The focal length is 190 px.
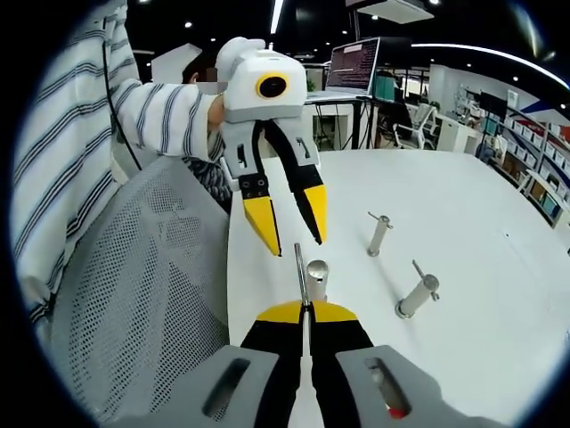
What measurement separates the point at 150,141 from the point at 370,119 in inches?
75.50

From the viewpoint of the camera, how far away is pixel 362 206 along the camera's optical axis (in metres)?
0.332

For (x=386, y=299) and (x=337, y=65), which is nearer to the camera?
(x=386, y=299)

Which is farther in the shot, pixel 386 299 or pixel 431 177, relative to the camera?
pixel 431 177

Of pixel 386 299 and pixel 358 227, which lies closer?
pixel 386 299

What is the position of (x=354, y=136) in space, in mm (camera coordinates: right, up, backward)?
(272, 382, -801)

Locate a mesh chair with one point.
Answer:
(151, 303)

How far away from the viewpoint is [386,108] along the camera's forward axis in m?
1.830

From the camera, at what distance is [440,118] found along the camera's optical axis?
2234mm

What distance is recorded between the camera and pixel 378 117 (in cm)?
196.2

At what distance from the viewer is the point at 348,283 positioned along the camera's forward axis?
21.4 cm

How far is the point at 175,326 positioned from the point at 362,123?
87.58 inches

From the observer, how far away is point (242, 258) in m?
0.254

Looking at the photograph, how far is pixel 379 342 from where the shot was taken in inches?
5.97

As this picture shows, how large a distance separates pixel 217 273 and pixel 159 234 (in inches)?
4.12

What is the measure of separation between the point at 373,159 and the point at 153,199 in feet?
1.761

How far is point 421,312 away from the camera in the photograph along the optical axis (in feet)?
0.555

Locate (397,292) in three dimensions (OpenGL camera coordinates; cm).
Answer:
(12.4, -9.1, -19.7)
